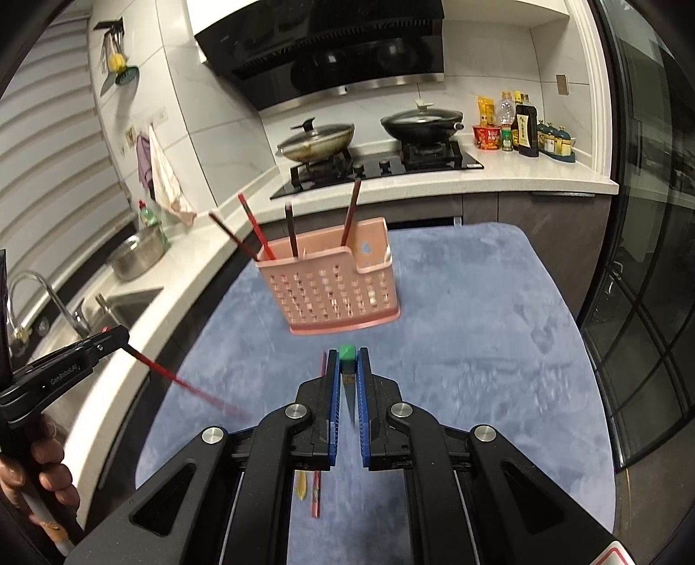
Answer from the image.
dist the green knife @ x=347, y=369 to the spot at x=320, y=135?
approximately 0.966 m
For this photo, is the spot at x=316, y=137 or the green knife @ x=347, y=369 closer to the camera?
the green knife @ x=347, y=369
What's the range from the camera to the spot at x=517, y=257?
approximately 0.459 m
How far away from the viewer does the spot at x=249, y=177 sit?
approximately 1.058 m
Less than 2 m between the lens and the spot at x=320, y=135? Reply YES or NO.
YES
In this picture, how far from the camera is the spot at x=374, y=281?
approximately 0.376 m
